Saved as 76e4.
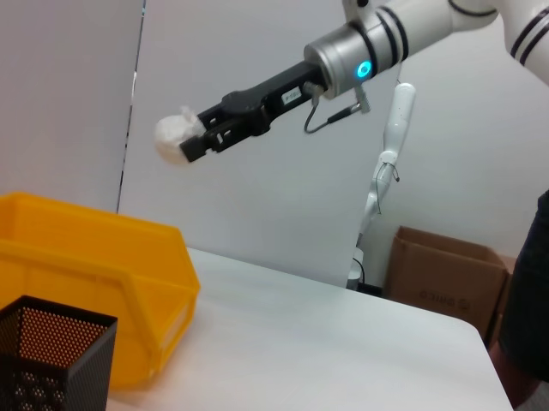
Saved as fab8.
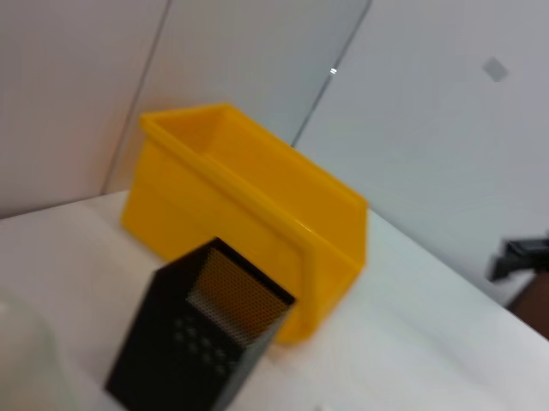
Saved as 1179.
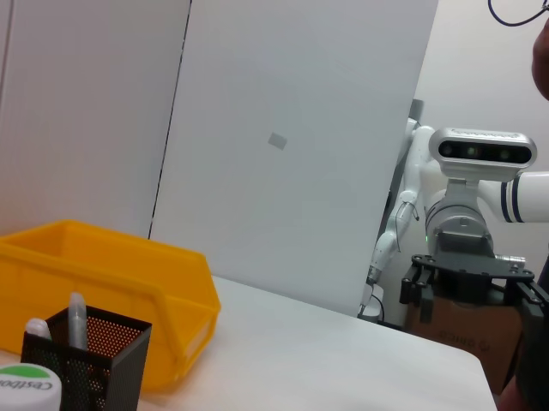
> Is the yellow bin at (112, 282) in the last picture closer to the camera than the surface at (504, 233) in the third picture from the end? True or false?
true
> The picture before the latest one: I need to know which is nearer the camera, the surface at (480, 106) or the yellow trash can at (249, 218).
the yellow trash can at (249, 218)
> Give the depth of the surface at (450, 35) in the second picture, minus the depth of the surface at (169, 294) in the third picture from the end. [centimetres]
16.5 cm
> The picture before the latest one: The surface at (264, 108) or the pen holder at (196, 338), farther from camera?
the surface at (264, 108)
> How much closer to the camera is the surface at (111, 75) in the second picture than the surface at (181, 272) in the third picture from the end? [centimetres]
12.8 cm
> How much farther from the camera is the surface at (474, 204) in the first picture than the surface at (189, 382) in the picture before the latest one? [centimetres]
251.8 cm
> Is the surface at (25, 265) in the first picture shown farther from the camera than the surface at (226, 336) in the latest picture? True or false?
false
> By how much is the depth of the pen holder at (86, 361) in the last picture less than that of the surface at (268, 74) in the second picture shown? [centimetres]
27.2 cm
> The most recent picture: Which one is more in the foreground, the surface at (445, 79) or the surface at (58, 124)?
the surface at (58, 124)
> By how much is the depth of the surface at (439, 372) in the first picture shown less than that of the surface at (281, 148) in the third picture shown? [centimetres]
27.7 cm
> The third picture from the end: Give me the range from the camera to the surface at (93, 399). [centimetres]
34.8 cm
